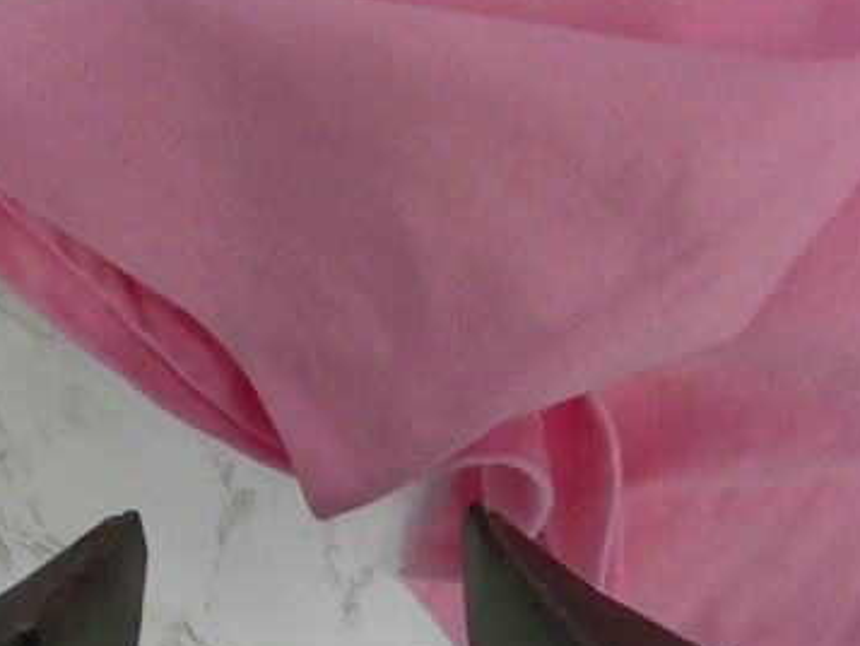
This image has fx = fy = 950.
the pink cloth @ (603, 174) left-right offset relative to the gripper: 44 mm to the right
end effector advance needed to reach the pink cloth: 32 mm
